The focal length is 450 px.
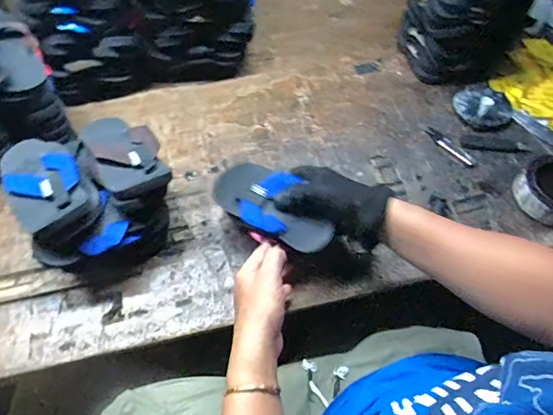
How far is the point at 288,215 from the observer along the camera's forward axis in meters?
0.558

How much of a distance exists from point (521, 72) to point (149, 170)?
27.58 inches

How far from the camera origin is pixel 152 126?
0.754m

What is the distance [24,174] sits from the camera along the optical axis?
1.792 ft

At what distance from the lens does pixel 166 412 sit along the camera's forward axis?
0.571 m

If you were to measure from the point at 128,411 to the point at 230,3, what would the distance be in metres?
0.603

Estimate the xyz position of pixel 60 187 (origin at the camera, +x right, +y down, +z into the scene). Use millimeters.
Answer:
(-263, -24, 546)

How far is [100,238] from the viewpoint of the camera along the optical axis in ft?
1.823

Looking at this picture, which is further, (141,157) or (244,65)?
(244,65)

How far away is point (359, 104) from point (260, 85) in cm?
18.2

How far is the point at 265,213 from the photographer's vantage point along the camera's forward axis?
0.564m

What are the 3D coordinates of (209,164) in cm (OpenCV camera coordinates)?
(-10.7, -6.9, 72.2)

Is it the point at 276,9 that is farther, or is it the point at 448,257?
the point at 276,9

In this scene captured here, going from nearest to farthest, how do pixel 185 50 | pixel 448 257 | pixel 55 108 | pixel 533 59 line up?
pixel 448 257 < pixel 55 108 < pixel 185 50 < pixel 533 59

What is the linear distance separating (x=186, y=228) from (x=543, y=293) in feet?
1.496

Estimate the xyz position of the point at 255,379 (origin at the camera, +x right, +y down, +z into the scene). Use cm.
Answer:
(-2.0, 16.5, 43.0)

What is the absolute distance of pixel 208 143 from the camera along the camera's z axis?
2.452 feet

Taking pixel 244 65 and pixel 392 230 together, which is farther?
pixel 244 65

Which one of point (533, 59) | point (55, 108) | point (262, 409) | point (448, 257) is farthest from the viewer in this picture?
point (533, 59)

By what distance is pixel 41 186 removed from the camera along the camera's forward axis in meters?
0.539

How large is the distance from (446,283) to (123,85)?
61.2 cm

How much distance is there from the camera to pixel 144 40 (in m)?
0.732

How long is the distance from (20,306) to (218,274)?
261 mm
